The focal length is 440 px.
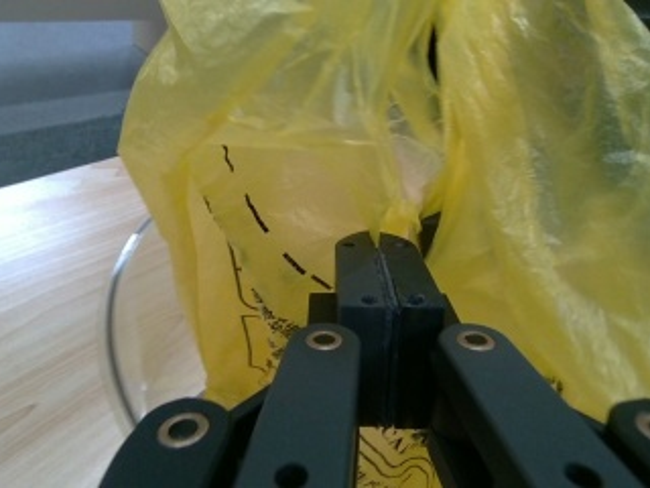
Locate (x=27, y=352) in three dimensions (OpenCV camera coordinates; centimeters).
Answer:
(-17.6, 6.4, 26.0)

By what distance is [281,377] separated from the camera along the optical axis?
6.3cm

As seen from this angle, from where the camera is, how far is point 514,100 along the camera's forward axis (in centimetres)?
11.4

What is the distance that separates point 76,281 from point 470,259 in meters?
0.28

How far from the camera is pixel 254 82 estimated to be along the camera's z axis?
107 millimetres

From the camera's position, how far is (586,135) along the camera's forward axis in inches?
4.87

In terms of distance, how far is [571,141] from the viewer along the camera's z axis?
0.12 meters

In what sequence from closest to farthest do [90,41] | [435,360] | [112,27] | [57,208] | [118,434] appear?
[435,360], [118,434], [57,208], [90,41], [112,27]

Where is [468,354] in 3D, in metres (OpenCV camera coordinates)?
(0.022, 0.017, 0.068)

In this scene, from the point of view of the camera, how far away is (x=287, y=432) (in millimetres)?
53

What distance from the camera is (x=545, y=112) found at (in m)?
0.12

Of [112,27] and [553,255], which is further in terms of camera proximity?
[112,27]

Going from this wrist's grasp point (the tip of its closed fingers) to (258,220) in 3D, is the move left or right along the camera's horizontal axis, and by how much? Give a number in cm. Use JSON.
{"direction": "left", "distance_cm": 3.0}

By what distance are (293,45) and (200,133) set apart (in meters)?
0.03

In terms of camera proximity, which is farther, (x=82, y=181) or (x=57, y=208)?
(x=82, y=181)

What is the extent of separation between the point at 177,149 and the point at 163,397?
19.8cm

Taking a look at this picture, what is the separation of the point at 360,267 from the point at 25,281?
11.38 inches

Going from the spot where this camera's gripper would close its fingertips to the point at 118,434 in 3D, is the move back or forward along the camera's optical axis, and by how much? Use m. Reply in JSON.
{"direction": "forward", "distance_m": 0.130}

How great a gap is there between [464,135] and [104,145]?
159.9 cm

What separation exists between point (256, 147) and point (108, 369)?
216 mm

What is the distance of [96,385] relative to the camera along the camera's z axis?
25.7 centimetres

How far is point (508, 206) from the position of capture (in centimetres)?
11.1

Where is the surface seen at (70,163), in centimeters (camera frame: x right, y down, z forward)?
(-79.0, -24.9, 136.6)

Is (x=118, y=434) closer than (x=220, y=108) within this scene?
No

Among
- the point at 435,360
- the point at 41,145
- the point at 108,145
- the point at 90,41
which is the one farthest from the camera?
the point at 90,41

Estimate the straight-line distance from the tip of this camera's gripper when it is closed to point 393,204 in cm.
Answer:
1.8

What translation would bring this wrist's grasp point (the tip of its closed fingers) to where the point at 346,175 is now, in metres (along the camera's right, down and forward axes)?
(-0.007, -0.024, 0.003)
